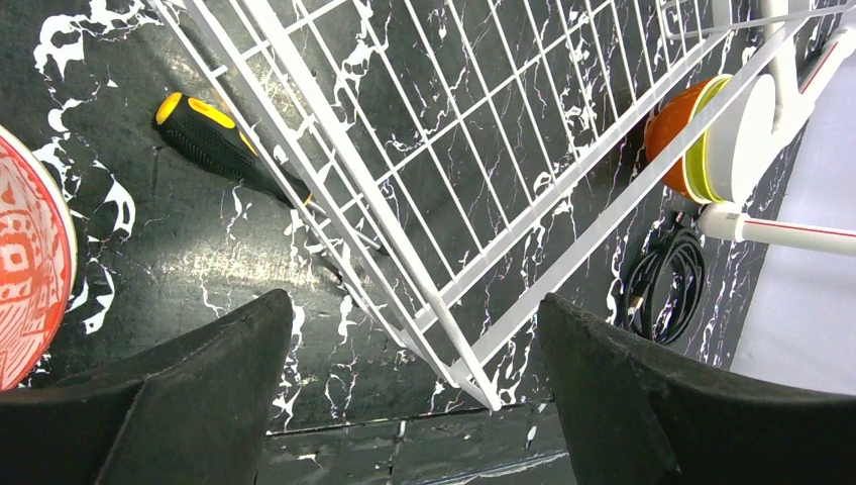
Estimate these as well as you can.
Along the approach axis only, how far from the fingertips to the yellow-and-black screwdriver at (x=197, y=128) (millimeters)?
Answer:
91
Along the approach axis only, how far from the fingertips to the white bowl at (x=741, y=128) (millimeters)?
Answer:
213
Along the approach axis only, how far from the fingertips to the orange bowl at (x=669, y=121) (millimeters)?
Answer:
257
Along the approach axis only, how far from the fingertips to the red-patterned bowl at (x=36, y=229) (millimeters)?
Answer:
24
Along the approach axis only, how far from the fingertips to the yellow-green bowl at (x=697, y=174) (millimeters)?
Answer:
209
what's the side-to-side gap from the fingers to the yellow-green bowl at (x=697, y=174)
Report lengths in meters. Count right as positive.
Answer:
+0.245
